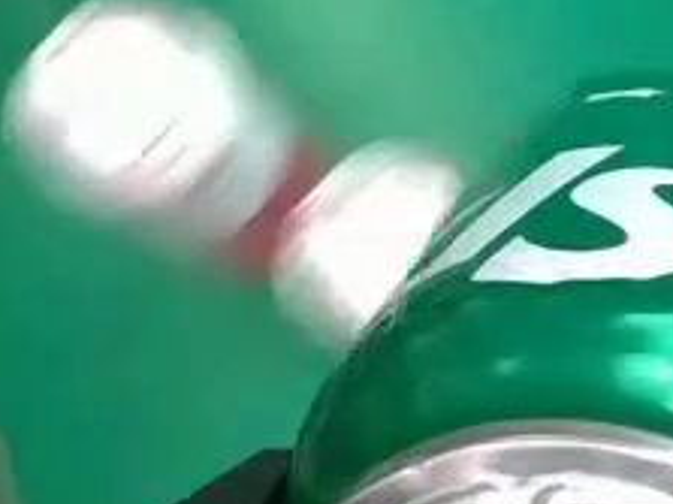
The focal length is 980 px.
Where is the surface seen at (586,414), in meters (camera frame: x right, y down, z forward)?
(0.019, 0.013, 0.074)

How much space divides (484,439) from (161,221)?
281mm

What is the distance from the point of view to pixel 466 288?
8.7 cm

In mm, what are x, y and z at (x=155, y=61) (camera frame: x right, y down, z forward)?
(-53, -57, 321)

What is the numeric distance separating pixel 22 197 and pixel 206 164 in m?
0.177

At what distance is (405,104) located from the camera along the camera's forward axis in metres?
0.427

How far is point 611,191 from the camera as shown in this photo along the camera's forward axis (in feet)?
0.331

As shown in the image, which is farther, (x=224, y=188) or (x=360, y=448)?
(x=224, y=188)

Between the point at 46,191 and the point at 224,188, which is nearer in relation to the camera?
the point at 224,188

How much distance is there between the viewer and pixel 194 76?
32.0cm

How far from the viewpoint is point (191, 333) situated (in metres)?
0.431

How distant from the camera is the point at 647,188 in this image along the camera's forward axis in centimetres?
10.1

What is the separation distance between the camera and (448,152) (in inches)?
16.30

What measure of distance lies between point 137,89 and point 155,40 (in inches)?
0.67

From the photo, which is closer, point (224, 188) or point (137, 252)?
point (224, 188)

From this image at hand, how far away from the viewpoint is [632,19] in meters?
0.403
